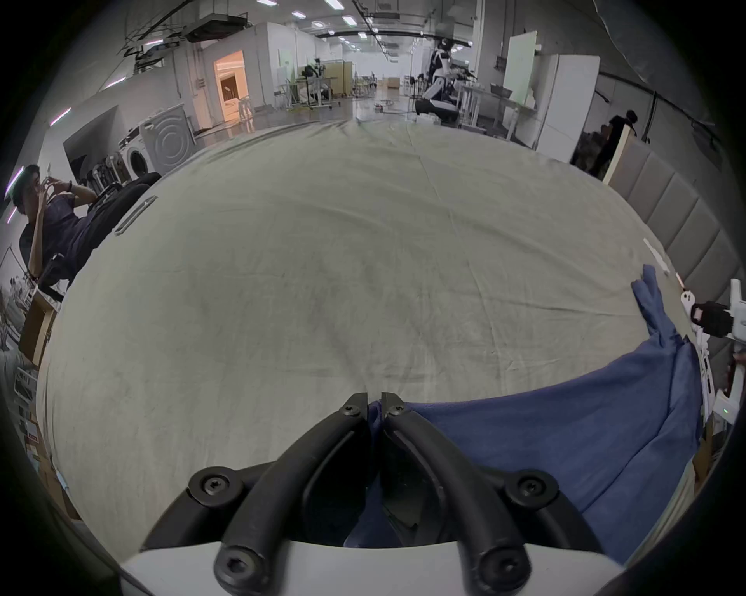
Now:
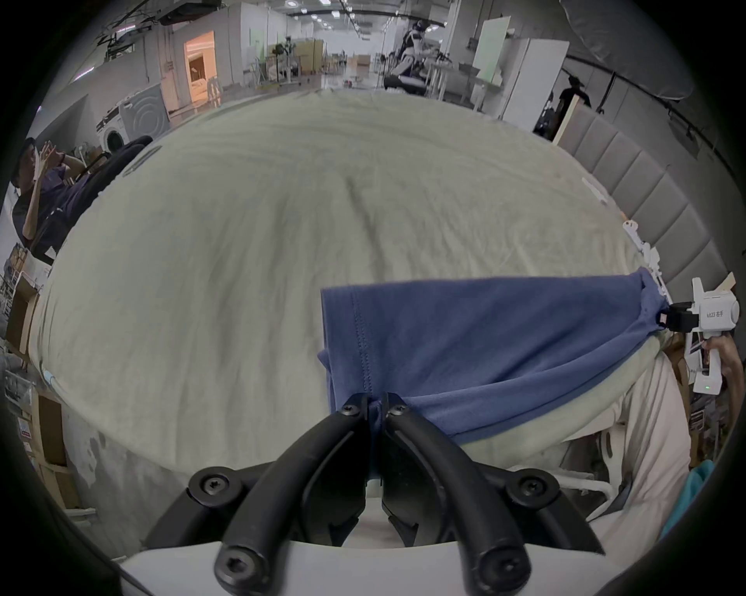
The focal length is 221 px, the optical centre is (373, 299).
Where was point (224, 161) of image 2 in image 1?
[186, 281]
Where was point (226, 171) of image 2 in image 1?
[182, 316]
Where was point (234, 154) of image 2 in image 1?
[200, 264]
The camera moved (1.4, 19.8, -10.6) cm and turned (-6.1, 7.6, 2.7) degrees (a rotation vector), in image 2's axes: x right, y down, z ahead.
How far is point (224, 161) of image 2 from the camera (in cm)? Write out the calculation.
In image 1: (186, 281)
Lens distortion: too large to triangulate
Estimated depth ≈ 26.2 cm
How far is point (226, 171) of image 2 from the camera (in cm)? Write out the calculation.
In image 1: (182, 316)
Lens distortion: too large to triangulate
Estimated depth ≈ 24.4 cm
